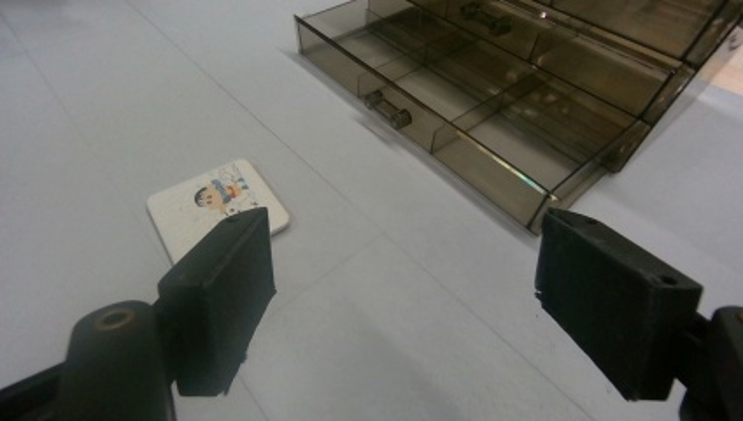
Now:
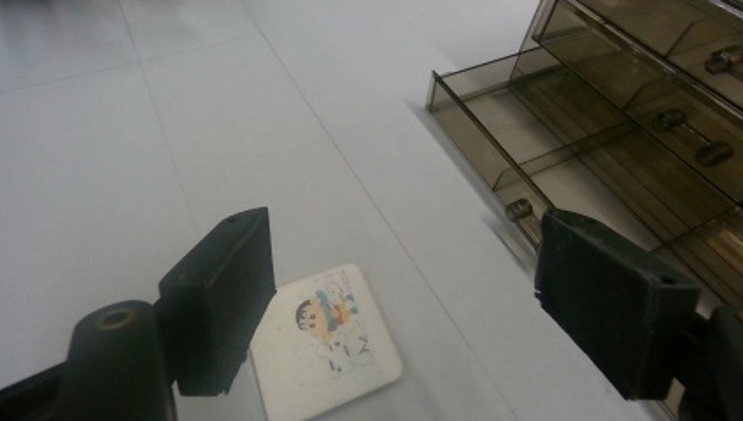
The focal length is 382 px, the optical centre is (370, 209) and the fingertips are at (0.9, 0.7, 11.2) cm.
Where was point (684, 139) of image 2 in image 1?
[481, 21]
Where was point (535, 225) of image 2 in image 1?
[390, 109]
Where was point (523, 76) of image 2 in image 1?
[380, 19]
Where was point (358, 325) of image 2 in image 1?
[249, 196]
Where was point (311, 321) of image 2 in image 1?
[209, 199]
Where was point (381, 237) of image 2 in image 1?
[266, 141]
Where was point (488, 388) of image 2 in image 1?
[363, 222]
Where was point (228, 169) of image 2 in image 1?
[125, 116]
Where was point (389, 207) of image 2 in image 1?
[272, 121]
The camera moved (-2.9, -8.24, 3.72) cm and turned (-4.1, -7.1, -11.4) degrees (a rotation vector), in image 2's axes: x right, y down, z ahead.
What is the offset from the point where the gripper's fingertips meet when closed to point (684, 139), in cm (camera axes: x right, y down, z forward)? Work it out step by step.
Match in image 1: (481, 21)
Lens distortion: small
Corrected for the turn = (481, 21) rotated by (4.1, 7.1, 11.4) degrees = (582, 8)
Shift in y = 8 - 139 = -131 px
Pixels from centre = 8 - 209 = -201 px
Depth = (focal length * move down - pixels from centre * move ahead) / shift = (382 * (-8.24) - (-201) * 3.72) / (-131) = (-3147.68 - (-747.72)) / (-131) = -2399.96 / (-131) = 18.3 cm
Right of the camera ~ 15.2 cm
Down from the camera ~ -3.4 cm
From the fingertips = (right, down, depth) - fingertips = (15.2, -3.4, 18.3) - (0.9, 0.7, 11.2) = (14.3, -4.1, 7.1) cm
Would the fingertips close on that exact spot? no
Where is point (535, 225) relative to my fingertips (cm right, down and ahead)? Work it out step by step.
Match in image 1: (390, 109)
Lens distortion: small
Corrected for the turn = (390, 109) rotated by (4.1, 7.1, 11.4) degrees = (462, 88)
Shift in y = 88 - 225 = -137 px
Pixels from centre = 88 - 209 = -121 px
Depth = (focal length * move down - pixels from centre * move ahead) / shift = (382 * (-8.24) - (-121) * 3.72) / (-137) = (-3147.68 - (-450.12)) / (-137) = -2697.56 / (-137) = 19.7 cm
Right of the camera = (x - centre x) * depth / focal length = (535 - 370) * 19.7 / 382 = 8.5 cm
Down from the camera = (y - centre y) * depth / focal length = (225 - 209) * 19.7 / 382 = 0.8 cm
From the fingertips = (right, down, depth) - fingertips = (8.5, 0.8, 19.7) - (0.9, 0.7, 11.2) = (7.6, 0.1, 8.5) cm
Would the fingertips close on that exact spot? no
